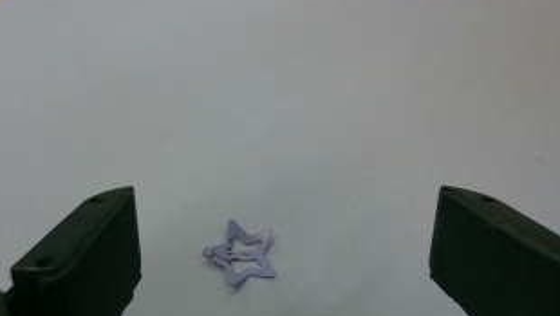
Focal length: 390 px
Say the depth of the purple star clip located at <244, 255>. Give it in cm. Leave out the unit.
16.7
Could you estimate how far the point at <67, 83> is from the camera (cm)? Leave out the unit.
26.6
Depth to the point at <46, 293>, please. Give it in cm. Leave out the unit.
5.9
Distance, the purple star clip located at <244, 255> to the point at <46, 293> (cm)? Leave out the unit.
11.2
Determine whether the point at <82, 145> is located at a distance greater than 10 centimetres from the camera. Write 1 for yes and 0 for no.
1
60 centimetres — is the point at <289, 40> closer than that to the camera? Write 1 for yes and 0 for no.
1
